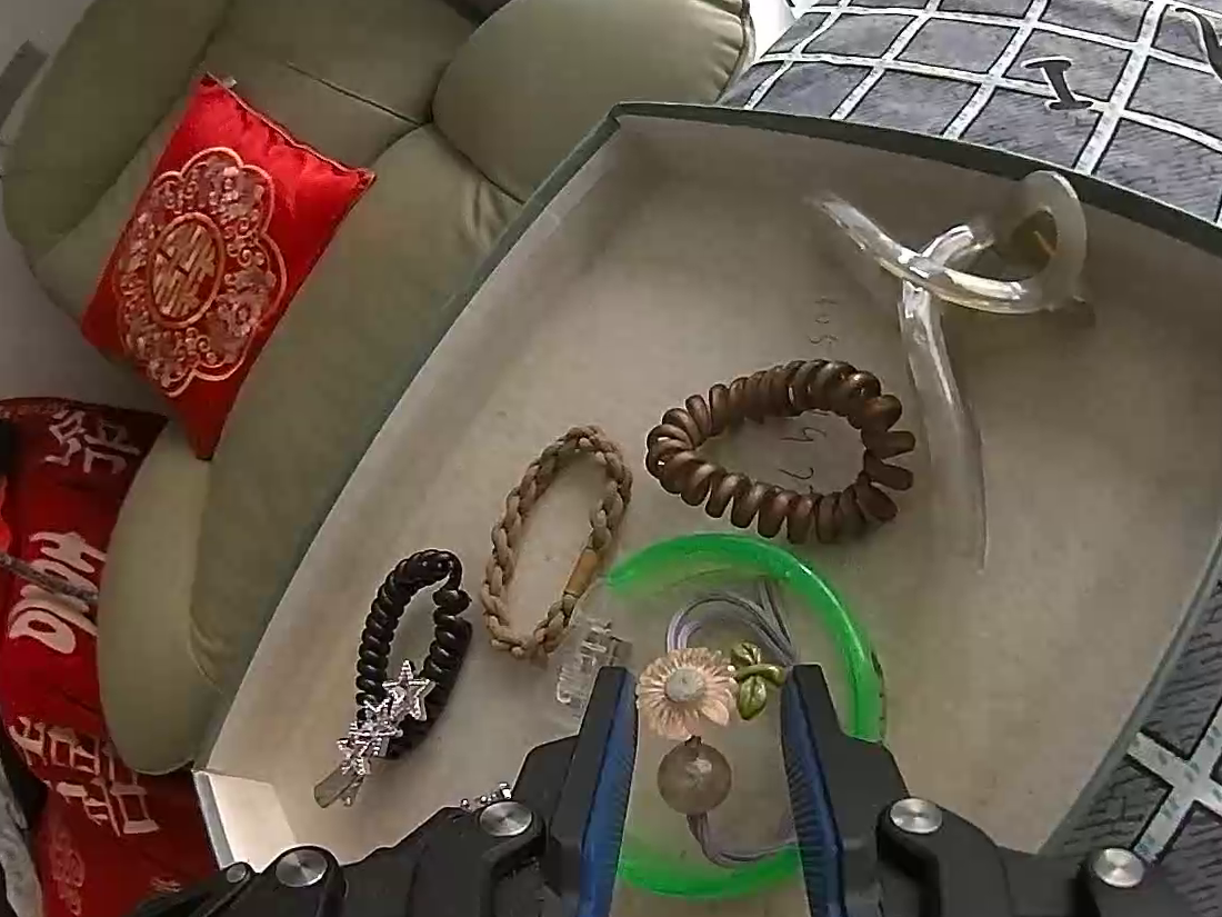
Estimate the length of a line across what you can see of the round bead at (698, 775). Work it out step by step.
Real size ≈ 1.6 cm
Opposite edges: (661, 797), (727, 759)
Apparent size = √((727 - 661)² + (797 - 759)²) = 76 px
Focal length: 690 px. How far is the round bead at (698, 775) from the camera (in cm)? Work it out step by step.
Distance from the camera = focal length × real size / apparent size = 690 × 1.6 / 76 = 14.5 cm
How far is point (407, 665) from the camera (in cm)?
17.3
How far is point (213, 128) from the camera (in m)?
0.60
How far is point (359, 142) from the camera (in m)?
0.71
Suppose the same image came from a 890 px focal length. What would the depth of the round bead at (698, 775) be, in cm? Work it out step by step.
Distance from the camera = focal length × real size / apparent size = 890 × 1.6 / 76 = 18.7 cm
